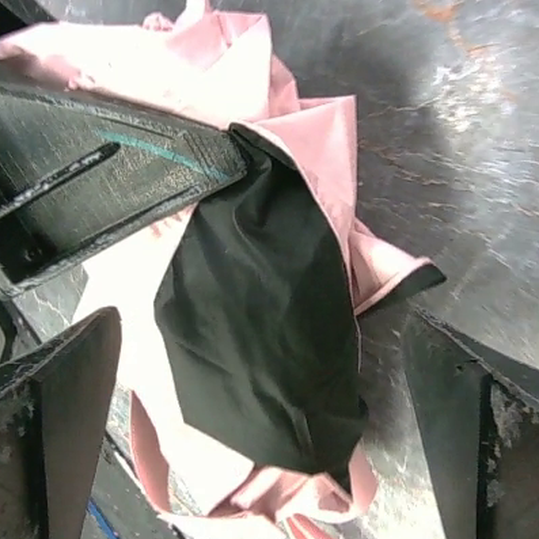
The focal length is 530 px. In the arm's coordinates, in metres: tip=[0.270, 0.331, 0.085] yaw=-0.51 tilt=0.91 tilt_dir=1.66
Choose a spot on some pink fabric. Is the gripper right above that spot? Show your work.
Pink fabric: at (205, 65)
Where the gripper would land: (260, 319)
Offset right in the picture ~ -0.017 m
Offset up in the picture ~ 0.069 m
Picture right, in the arm's axes = (cos(yaw), sin(yaw)) = (cos(-0.51), sin(-0.51)) = (0.873, -0.488)
Picture up, in the arm's axes = (-sin(yaw), cos(yaw)) = (0.488, 0.873)
Move = offset right * picture right + offset up * picture up = -0.017 * (0.873, -0.488) + 0.069 * (0.488, 0.873) = (0.019, 0.069) m
Goal = tip + move = (0.270, 0.331) + (0.019, 0.069) = (0.289, 0.400) m
Distance to move = sqrt(0.019**2 + 0.069**2) = 0.072 m
Lined up (within 0.02 m)? 0.072 >= 0.02, so no
